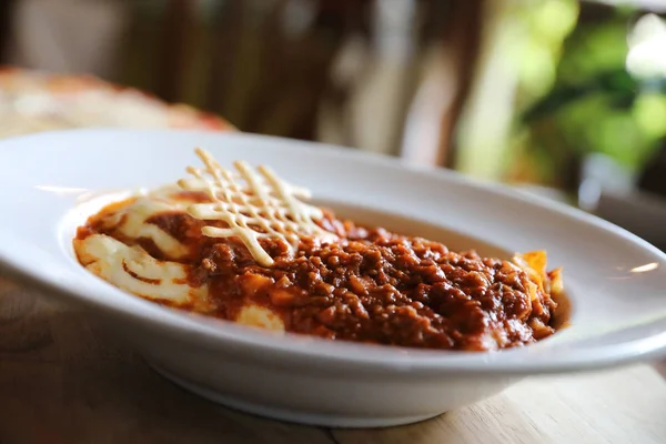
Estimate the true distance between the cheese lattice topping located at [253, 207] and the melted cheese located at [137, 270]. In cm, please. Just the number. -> 5.6
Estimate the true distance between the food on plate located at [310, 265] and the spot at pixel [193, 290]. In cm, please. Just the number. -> 3.9
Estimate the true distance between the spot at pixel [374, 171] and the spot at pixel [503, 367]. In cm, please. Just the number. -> 22.2
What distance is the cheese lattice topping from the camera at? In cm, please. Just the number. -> 41.9
